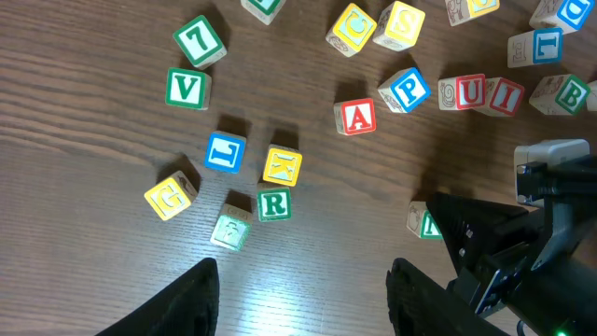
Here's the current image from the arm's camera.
1. Determine the physical width of the yellow cube seen at <281, 165>.
0.031 metres
2. For this image, determine the depth of the yellow cube seen at <281, 165>.
0.271 metres
